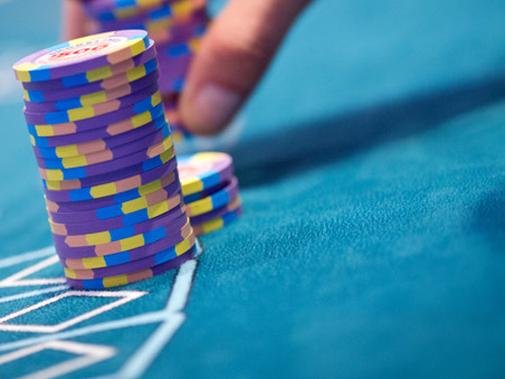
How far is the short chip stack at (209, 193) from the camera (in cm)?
54.7
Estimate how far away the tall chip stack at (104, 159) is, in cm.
50.9
